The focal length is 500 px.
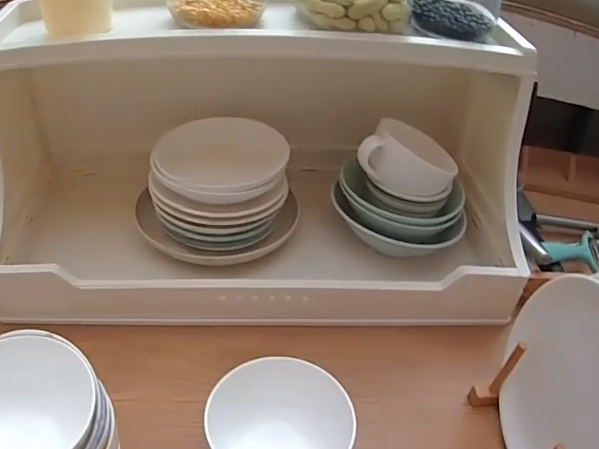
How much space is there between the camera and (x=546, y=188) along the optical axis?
2.391ft

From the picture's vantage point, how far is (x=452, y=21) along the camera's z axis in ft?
1.550

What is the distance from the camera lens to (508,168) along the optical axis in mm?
529

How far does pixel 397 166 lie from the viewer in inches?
20.95

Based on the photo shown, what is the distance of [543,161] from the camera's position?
745 millimetres

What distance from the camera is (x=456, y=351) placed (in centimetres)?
49.9

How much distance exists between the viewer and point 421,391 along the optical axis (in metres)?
0.450

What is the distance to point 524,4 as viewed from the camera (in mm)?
628

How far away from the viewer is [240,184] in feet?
1.710

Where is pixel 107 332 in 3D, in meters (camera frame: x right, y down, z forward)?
(-0.182, 0.102, 0.445)
